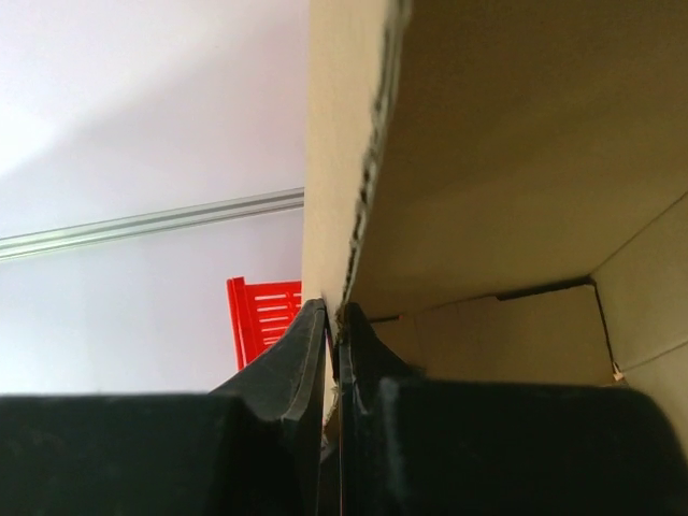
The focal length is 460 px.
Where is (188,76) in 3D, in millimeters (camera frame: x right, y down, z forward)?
(-181, -211, 529)

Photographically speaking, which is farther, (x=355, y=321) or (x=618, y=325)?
(x=618, y=325)

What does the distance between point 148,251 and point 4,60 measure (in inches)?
18.45

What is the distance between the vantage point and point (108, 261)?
86.1 cm

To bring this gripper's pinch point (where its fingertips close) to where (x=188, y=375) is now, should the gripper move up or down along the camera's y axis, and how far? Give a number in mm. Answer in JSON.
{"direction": "down", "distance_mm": 196}

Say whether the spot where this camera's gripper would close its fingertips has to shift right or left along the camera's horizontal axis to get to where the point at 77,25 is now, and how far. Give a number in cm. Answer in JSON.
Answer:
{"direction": "left", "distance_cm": 24.3}

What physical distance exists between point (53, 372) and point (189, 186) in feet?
1.343

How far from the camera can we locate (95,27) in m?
0.434

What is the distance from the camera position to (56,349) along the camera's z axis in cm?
80.9

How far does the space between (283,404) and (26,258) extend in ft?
3.194

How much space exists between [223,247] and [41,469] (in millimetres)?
897

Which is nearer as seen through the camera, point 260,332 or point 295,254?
point 260,332

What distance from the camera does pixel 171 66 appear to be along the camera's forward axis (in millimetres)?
507

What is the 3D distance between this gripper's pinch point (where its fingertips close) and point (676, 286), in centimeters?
18.7

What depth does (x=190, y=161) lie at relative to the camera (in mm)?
720

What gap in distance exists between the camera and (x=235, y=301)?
0.581m

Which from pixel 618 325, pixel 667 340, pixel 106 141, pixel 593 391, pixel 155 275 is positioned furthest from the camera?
pixel 155 275

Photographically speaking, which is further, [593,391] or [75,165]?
[75,165]

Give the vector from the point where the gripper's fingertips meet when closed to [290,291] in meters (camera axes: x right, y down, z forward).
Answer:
(-0.060, 0.027, 0.453)

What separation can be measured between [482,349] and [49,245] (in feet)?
2.817

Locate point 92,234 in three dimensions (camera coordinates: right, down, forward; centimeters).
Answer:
(-47.2, -4.4, 84.9)

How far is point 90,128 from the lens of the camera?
0.580 m

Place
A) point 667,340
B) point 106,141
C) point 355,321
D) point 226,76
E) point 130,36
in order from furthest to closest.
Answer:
point 106,141 → point 226,76 → point 130,36 → point 667,340 → point 355,321

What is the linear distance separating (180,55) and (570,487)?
554mm

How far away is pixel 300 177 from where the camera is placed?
2.845 ft

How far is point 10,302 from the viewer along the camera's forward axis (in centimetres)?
82.0

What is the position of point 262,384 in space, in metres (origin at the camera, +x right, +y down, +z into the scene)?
(-0.014, 0.022, 0.080)
